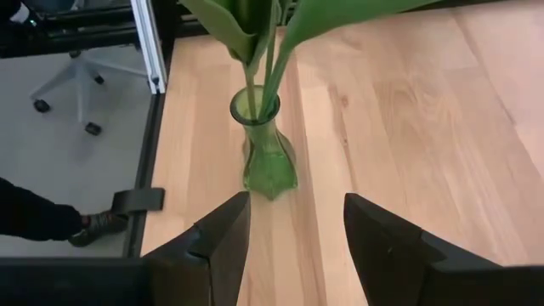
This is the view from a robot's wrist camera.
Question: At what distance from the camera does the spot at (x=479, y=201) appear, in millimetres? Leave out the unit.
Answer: 276

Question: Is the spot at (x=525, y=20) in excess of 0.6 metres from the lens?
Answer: No

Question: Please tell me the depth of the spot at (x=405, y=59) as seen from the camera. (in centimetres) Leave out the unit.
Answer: 36.8

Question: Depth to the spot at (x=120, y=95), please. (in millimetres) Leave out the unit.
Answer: 1473

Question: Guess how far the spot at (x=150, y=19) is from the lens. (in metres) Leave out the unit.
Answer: 0.353

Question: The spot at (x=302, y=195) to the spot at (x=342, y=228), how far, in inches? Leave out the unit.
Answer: 2.0

